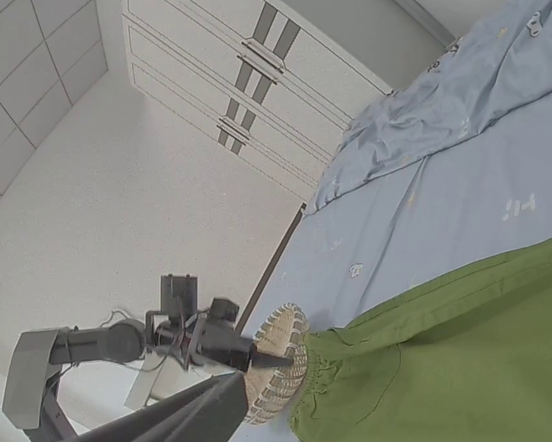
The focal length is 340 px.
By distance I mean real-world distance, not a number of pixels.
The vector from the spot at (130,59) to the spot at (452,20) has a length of 2.11 meters.
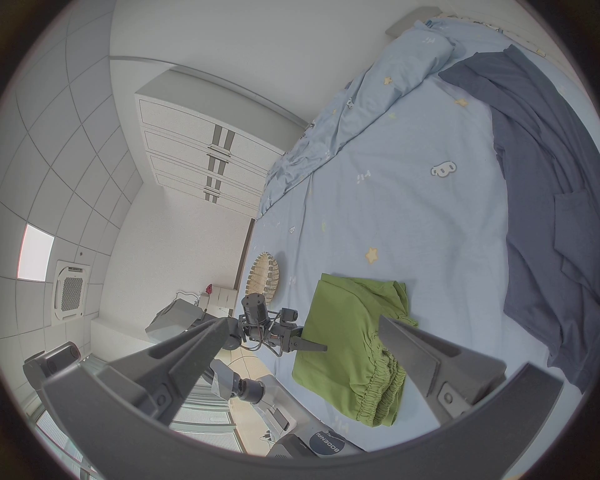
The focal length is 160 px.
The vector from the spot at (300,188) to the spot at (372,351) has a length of 0.76 meters.
